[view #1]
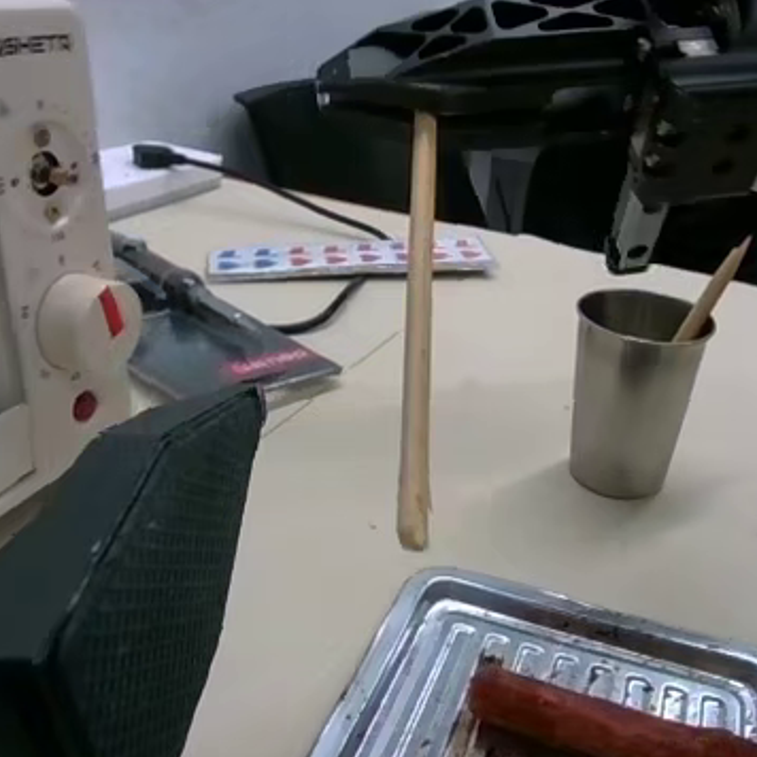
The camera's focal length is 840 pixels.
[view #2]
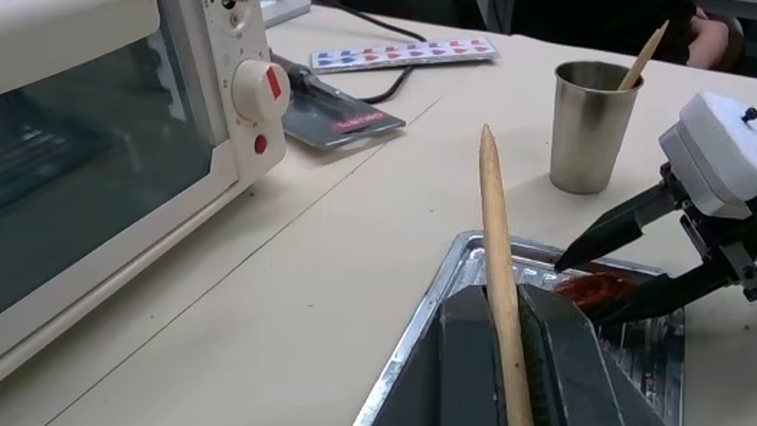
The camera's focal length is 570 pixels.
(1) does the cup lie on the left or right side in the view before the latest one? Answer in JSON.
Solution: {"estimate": "right"}
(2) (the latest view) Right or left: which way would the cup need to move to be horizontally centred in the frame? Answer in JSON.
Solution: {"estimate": "left"}
